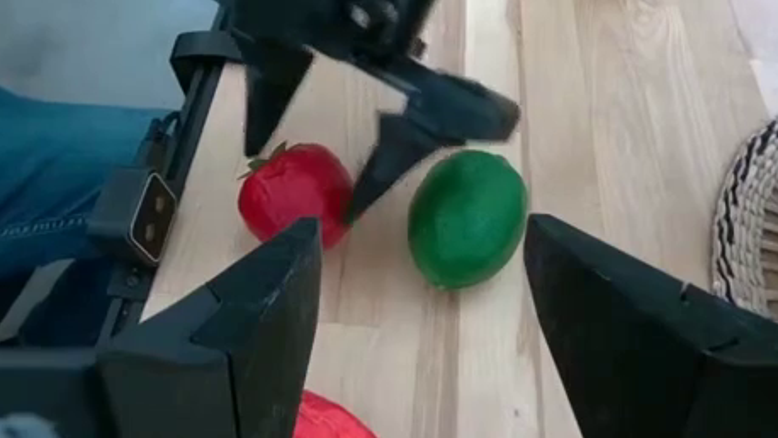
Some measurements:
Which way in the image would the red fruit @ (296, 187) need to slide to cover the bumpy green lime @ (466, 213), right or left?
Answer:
Right.
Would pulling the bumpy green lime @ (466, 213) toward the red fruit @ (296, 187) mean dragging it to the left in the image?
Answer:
Yes.
